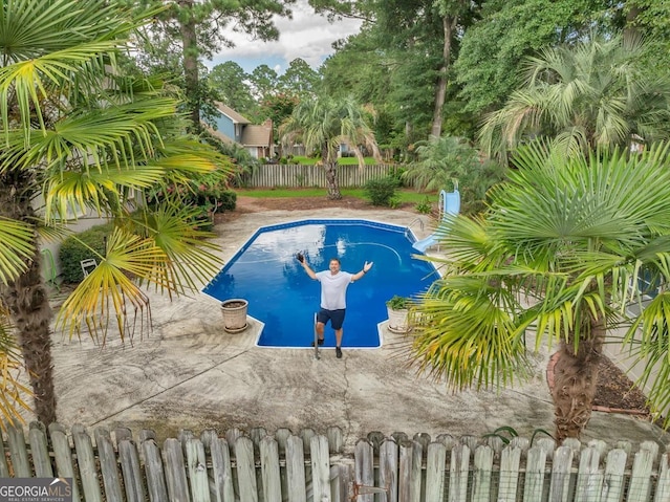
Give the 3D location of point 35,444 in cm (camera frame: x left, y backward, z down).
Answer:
(211, -294, 136)

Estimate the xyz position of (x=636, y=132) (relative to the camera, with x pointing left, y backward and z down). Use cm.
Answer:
(-555, -770, -218)

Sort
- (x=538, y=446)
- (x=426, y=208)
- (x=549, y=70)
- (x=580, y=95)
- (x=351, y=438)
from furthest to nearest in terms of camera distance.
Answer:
(x=426, y=208), (x=549, y=70), (x=580, y=95), (x=351, y=438), (x=538, y=446)

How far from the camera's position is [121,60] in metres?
3.64

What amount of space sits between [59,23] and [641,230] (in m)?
4.28

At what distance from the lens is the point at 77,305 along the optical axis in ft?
9.36

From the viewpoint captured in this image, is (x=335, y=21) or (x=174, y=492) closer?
(x=174, y=492)

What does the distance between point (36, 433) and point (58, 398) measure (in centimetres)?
253

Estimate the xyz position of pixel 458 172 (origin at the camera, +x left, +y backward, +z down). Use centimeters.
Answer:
(-404, -1366, -257)

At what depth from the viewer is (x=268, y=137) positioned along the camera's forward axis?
36.4 meters

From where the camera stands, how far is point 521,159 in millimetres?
3658

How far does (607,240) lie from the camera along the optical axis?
295cm

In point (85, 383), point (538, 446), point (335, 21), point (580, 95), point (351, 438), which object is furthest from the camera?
point (335, 21)

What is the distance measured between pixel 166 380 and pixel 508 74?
1293 cm

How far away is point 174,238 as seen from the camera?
3.99m

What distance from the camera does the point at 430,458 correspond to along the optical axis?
2.83 metres

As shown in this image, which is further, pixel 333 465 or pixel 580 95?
pixel 580 95

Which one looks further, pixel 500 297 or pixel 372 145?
pixel 372 145

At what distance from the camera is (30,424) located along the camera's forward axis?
9.76 feet

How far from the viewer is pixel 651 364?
100 inches

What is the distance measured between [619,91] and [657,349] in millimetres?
7053

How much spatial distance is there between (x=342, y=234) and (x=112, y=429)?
11.6 m

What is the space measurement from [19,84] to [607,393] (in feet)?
21.1
